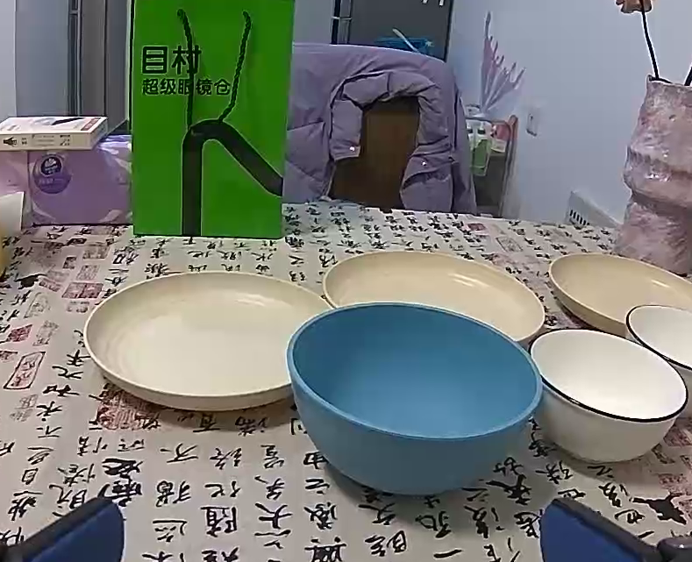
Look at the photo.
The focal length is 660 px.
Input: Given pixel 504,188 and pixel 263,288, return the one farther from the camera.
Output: pixel 504,188
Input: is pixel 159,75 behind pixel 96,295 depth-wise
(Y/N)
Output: Y
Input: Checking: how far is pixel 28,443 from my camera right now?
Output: ~0.380m
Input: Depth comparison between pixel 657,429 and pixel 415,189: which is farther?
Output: pixel 415,189
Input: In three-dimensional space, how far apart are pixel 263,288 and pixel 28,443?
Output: ~0.264m
